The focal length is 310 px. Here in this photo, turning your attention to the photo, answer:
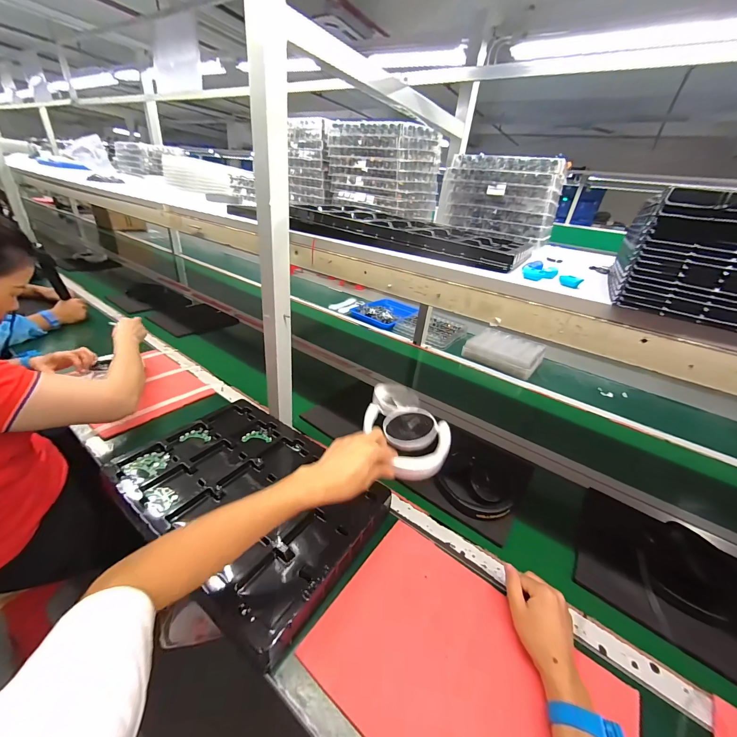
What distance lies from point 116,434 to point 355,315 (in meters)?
1.03

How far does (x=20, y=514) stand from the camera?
25.85 inches

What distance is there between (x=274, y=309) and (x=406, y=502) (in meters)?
0.47

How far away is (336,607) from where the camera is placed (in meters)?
0.47

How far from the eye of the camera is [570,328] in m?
0.37

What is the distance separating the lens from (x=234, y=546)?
38.3 cm

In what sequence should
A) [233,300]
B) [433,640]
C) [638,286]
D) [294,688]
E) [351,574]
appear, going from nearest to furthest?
[638,286], [294,688], [433,640], [351,574], [233,300]

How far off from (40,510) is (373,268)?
887 mm

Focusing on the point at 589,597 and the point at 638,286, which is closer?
the point at 638,286

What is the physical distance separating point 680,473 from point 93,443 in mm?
1790

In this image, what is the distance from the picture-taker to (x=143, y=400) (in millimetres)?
852

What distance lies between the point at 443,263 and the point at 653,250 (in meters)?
0.23

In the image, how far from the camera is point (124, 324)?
0.86 meters

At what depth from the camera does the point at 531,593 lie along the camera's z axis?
17.74 inches

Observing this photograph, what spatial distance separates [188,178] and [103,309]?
0.67 meters

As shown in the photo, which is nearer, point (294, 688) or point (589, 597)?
point (294, 688)

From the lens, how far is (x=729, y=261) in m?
0.28

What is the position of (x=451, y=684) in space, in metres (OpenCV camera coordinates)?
(0.105, 0.402, 0.398)

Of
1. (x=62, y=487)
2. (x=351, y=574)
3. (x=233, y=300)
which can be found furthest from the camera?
(x=233, y=300)

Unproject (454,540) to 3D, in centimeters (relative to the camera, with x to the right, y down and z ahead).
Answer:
(15.8, 31.7, 57.6)

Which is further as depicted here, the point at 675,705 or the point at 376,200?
the point at 376,200

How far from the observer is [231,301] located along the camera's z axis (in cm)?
258.3

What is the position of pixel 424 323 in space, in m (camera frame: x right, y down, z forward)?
(0.226, -0.180, 1.263)
